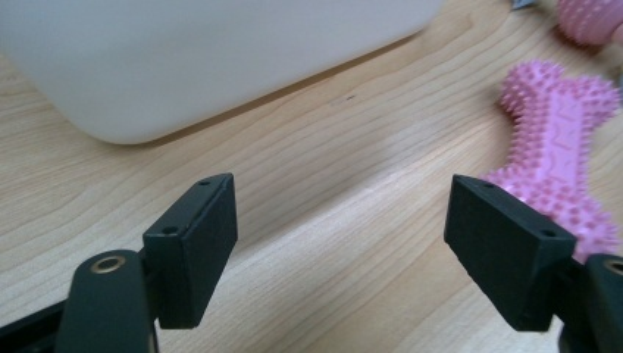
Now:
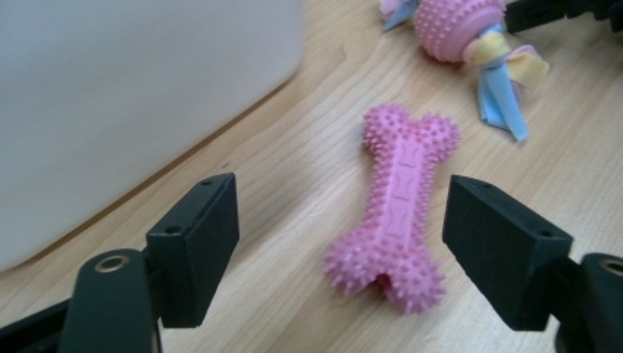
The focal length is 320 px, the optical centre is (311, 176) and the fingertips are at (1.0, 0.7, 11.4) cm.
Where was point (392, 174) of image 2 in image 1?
[550, 122]
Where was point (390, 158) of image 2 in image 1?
[545, 108]
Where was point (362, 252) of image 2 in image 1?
[524, 186]
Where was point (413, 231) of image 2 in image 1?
[578, 179]
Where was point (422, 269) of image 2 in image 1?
[596, 215]
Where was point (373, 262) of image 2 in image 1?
[537, 199]
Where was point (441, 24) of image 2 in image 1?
[591, 3]
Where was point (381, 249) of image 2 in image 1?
[545, 188]
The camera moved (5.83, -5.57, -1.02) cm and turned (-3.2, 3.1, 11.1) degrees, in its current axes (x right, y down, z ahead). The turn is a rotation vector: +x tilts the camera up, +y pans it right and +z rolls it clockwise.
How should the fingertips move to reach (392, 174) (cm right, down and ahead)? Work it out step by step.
Same point in image 1: (550, 122)
Lens distortion: small
With the camera's turn undone = (550, 122) rotated by (3.2, -3.1, -11.1) degrees = (511, 63)
Disparity in x = 511 - 392 = 119 px
Pixels from centre = 511 - 311 = 200 px
Depth = (focal length * move right - pixels from centre * move ahead) / disparity = (320 * 5.83 - 200 * (-1.02)) / 119 = (1865.6 - (-204)) / 119 = 2069.6 / 119 = 17.4 cm
Right of the camera = (x - centre x) * depth / focal length = (392 - 311) * 17.4 / 320 = 4.4 cm
Down from the camera = (y - centre y) * depth / focal length = (174 - 176) * 17.4 / 320 = -0.1 cm
From the fingertips = (right, down, depth) - fingertips = (4.4, -0.1, 17.4) - (1.0, 0.7, 11.4) = (3.4, -0.8, 6.0) cm
Is that point where the fingertips would close? no
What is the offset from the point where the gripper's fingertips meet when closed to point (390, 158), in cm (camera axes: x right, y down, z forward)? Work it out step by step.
Same point in image 1: (545, 108)
Lens distortion: small
With the camera's turn undone = (545, 108) rotated by (3.2, -3.1, -11.1) degrees = (505, 50)
Disparity in x = 505 - 390 = 115 px
Pixels from centre = 505 - 311 = 194 px
Depth = (focal length * move right - pixels from centre * move ahead) / disparity = (320 * 5.83 - 194 * (-1.02)) / 115 = (1865.6 - (-197.88)) / 115 = 2063.48 / 115 = 17.9 cm
Right of the camera = (x - centre x) * depth / focal length = (390 - 311) * 17.9 / 320 = 4.4 cm
Down from the camera = (y - centre y) * depth / focal length = (158 - 176) * 17.9 / 320 = -1.0 cm
From the fingertips = (right, down, depth) - fingertips = (4.4, -1.0, 17.9) - (1.0, 0.7, 11.4) = (3.4, -1.7, 6.5) cm
Is that point where the fingertips would close? no
